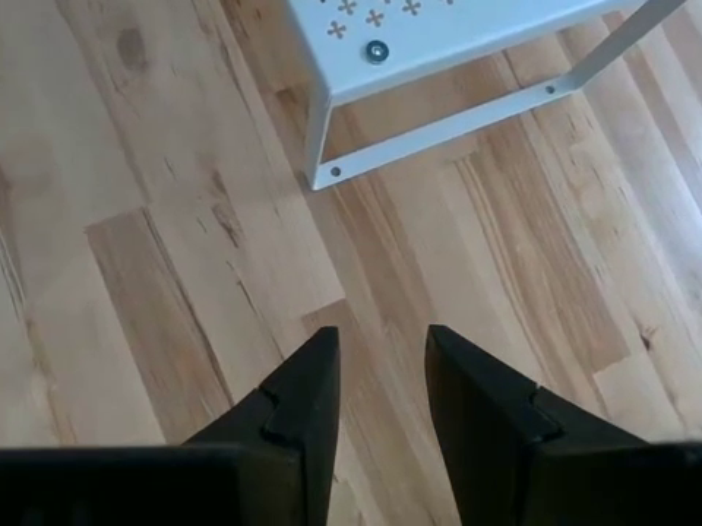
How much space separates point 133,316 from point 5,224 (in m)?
0.098

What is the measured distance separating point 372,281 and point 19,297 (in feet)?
0.718

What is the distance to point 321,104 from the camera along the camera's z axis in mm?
189

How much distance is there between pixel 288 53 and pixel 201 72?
61 mm

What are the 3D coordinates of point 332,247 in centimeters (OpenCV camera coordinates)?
(-1.2, -1.0, 31.1)

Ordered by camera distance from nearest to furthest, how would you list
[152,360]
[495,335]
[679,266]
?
[152,360] < [495,335] < [679,266]

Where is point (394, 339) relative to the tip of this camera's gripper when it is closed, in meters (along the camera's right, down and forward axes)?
(0.019, 0.032, 0.199)

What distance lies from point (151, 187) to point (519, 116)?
26.2 centimetres

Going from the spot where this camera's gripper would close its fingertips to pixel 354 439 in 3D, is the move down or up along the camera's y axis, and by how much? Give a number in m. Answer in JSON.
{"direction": "down", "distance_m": 0.094}

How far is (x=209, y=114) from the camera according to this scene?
1.025 ft

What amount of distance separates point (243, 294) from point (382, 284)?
9.1 cm

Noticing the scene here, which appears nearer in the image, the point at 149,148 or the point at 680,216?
the point at 149,148

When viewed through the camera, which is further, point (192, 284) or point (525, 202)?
point (525, 202)

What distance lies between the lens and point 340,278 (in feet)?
1.015

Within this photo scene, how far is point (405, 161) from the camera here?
0.326 metres

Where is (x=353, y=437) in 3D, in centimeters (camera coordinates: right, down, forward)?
(0.1, 11.1, 29.8)

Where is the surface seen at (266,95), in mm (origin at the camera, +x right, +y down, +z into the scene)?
(-58, -114, 319)

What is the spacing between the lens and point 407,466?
0.300 meters

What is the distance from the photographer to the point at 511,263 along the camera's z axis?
0.326 metres

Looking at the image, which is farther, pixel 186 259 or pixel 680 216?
pixel 680 216

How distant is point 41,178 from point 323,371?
0.295 m

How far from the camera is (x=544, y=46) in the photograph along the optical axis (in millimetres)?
353

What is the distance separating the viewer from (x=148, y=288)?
0.293 m

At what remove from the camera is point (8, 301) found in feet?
0.918

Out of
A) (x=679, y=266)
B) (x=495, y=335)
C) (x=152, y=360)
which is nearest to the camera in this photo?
(x=152, y=360)

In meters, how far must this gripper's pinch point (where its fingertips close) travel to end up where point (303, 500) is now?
0.053

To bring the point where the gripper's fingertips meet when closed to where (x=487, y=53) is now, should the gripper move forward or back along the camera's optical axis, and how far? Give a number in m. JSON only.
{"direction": "forward", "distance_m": 0.091}
